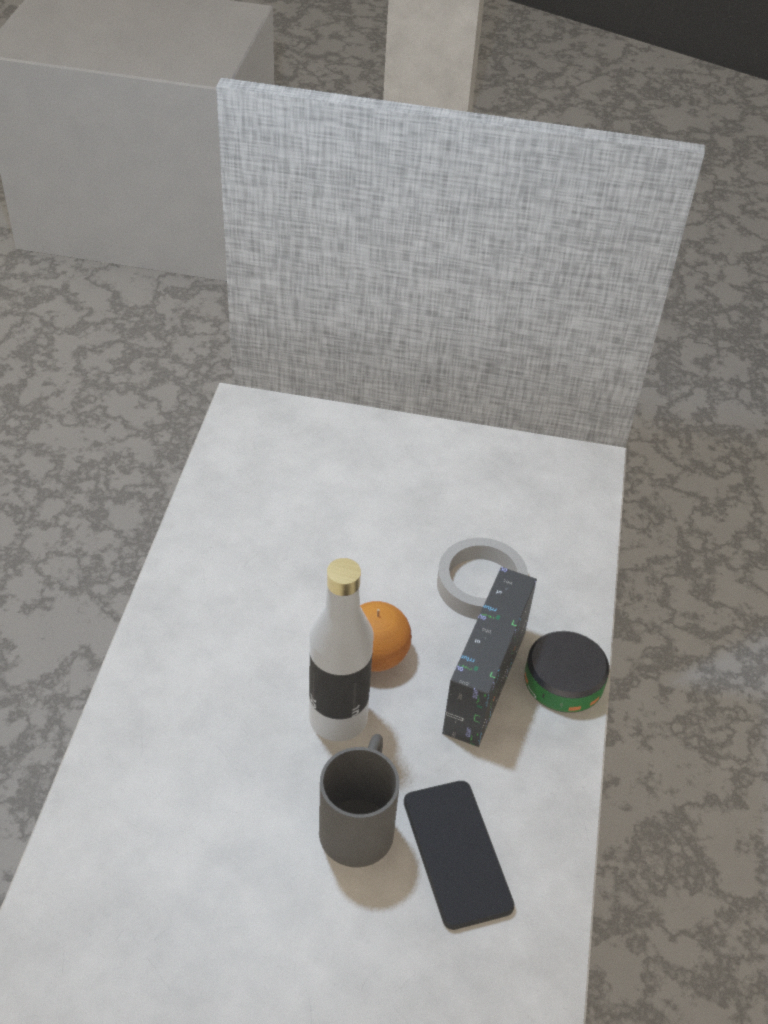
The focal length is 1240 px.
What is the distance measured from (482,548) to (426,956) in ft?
1.54

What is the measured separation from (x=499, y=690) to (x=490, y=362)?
510 mm

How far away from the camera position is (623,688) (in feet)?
7.54

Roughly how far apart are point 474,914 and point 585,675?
0.909 ft

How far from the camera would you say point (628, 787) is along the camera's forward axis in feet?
7.08

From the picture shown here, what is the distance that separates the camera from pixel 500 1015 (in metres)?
1.07

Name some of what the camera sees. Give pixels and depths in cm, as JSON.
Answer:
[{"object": "bottle", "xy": [340, 657], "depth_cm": 114.1}, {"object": "mug", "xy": [358, 793], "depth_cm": 118.8}]

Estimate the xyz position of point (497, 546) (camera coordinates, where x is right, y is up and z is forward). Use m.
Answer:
(0.128, -0.039, 1.398)

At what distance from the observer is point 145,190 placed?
2913mm

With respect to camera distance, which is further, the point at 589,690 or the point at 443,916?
the point at 589,690

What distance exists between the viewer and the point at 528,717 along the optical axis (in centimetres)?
127.4

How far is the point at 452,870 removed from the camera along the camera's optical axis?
3.762 feet

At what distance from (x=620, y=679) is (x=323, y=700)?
4.031 feet

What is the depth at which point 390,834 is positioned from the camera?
1143mm

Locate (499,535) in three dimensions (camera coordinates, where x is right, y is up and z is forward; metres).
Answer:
(0.134, -0.027, 1.442)

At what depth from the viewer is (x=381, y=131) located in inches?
55.04

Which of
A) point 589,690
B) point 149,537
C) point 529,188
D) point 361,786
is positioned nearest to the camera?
point 361,786
